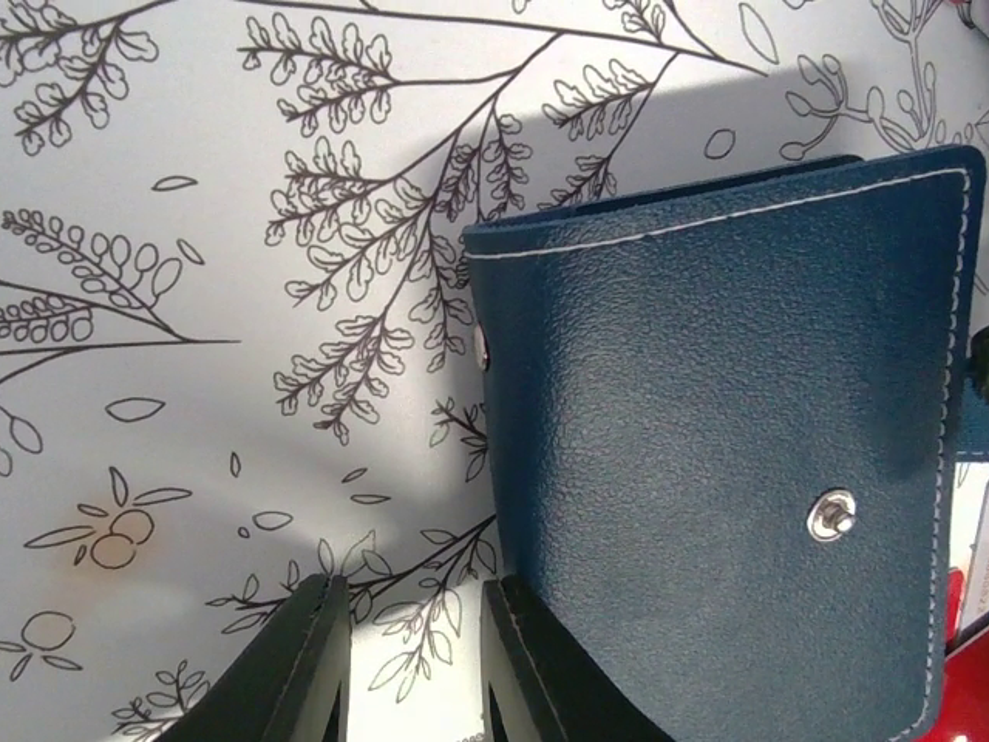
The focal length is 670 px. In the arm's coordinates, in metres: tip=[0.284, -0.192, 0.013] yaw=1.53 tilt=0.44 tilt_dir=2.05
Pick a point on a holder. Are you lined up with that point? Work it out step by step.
Holder: pixel (722, 433)
Spot straight below the gripper: (402, 588)
Gap right in the image ≈ 0.041 m
Gap up in the image ≈ 0.025 m
Image right, in the arm's axes = (cos(yaw), sin(yaw)) = (cos(1.53), sin(1.53)) = (0.041, 0.999)
Image up, in the arm's axes = (-sin(yaw), cos(yaw)) = (-0.999, 0.041)
Move = gap right * image right + gap up * image up = 0.041 * (0.041, 0.999) + 0.025 * (-0.999, 0.041) = (-0.023, 0.042) m
Target = tip + move = (0.284, -0.192) + (-0.023, 0.042) = (0.261, -0.150) m
Length of the move = sqrt((-0.023)^2 + 0.042^2) = 0.048 m
Lined up (within 0.02 m)? 0.048 >= 0.02, so no
